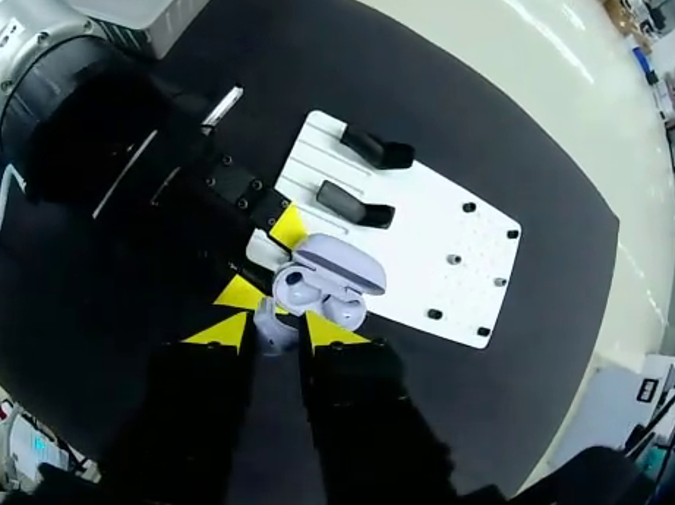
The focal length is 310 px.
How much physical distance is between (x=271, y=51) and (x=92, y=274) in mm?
293

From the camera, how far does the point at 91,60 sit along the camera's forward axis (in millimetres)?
64

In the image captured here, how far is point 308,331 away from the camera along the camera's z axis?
112 millimetres

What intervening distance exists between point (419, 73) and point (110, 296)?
413 mm

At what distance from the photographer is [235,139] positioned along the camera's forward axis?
26.2 cm

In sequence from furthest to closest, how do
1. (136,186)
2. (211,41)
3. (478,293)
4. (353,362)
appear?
(478,293) > (211,41) > (136,186) > (353,362)

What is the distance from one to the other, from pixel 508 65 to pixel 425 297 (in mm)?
383

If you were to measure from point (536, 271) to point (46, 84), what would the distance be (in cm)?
48.3

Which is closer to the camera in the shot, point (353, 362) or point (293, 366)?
point (353, 362)

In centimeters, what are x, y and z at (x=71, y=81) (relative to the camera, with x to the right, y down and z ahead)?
(-8.2, -5.1, 5.8)

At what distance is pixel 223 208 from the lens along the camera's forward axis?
0.148 m

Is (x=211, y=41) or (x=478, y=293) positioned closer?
(x=211, y=41)

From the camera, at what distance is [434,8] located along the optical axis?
336 millimetres

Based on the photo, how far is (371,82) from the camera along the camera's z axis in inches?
11.80

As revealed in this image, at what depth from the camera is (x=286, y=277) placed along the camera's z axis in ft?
0.479

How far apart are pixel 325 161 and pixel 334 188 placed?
0.128 ft

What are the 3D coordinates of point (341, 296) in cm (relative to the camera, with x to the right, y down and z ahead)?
(0.2, 2.1, 15.1)

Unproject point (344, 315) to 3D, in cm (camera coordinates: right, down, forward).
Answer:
(0.4, 3.1, 14.9)

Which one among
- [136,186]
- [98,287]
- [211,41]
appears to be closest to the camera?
[136,186]

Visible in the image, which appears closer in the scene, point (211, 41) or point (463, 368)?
point (211, 41)

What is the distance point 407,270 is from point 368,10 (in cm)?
31.8

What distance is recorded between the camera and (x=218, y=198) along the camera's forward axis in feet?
0.482

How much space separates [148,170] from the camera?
0.129m
